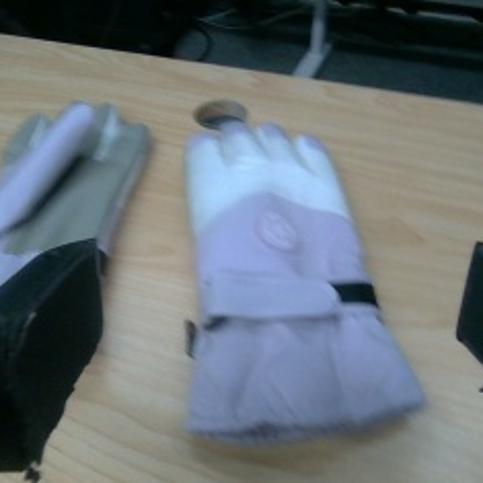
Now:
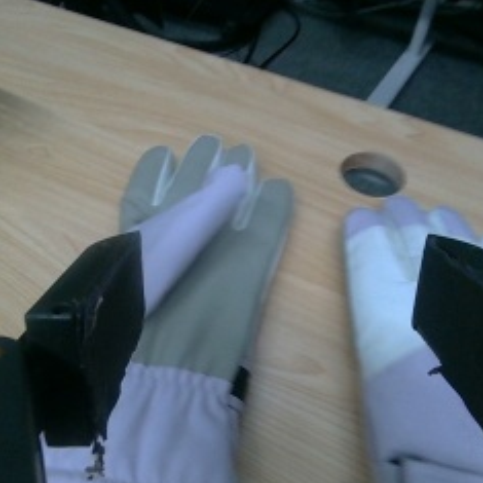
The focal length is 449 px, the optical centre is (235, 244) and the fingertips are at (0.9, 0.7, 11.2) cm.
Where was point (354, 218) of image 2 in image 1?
[192, 139]
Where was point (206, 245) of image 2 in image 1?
[67, 170]
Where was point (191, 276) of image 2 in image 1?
[57, 196]
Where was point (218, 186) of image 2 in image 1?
[69, 122]
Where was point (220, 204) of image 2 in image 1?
[71, 135]
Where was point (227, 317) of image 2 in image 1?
[83, 216]
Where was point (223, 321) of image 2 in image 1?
[80, 220]
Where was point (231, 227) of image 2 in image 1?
[91, 158]
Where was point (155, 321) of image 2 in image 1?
[27, 228]
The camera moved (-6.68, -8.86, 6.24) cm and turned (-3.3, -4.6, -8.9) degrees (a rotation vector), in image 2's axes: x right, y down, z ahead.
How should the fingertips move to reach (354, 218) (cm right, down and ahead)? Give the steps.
In image 1: (192, 139)
Lens distortion: small
With the camera's turn undone = (192, 139) rotated by (3.3, 4.6, 8.9) degrees = (247, 109)
Parallax in y = 109 - 218 = -109 px
Pixels from centre = 109 - 244 = -135 px
Depth = (focal length · move down - pixels from centre · move ahead) / parallax = (449 · (-8.86) - (-135) · 6.24) / (-109) = (-3978.14 - (-842.4)) / (-109) = -3135.74 / (-109) = 28.8 cm
Right of the camera = (x - centre x) · depth / focal length = (354 - 235) · 28.8 / 449 = 7.6 cm
Down from the camera = (y - centre y) · depth / focal length = (218 - 244) · 28.8 / 449 = -1.7 cm
From the fingertips = (right, down, depth) - fingertips = (7.6, -1.7, 28.8) - (0.9, 0.7, 11.2) = (6.7, -2.4, 17.6) cm
Would the fingertips close on that exact spot? no
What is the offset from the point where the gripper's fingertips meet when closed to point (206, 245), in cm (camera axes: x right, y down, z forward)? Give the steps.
In image 1: (67, 170)
Lens distortion: small
With the camera's turn undone = (67, 170) rotated by (3.3, 4.6, 8.9) degrees = (120, 123)
Parallax in y = 123 - 245 = -122 px
Pixels from centre = 123 - 244 = -121 px
Depth = (focal length · move down - pixels from centre · move ahead) / parallax = (449 · (-8.86) - (-121) · 6.24) / (-122) = (-3978.14 - (-755.04)) / (-122) = -3223.1 / (-122) = 26.4 cm
Right of the camera = (x - centre x) · depth / focal length = (206 - 235) · 26.4 / 449 = -1.7 cm
Down from the camera = (y - centre y) · depth / focal length = (245 - 244) · 26.4 / 449 = 0.1 cm
From the fingertips = (right, down, depth) - fingertips = (-1.7, 0.1, 26.4) - (0.9, 0.7, 11.2) = (-2.6, -0.6, 15.2) cm
Would the fingertips close on that exact spot? no
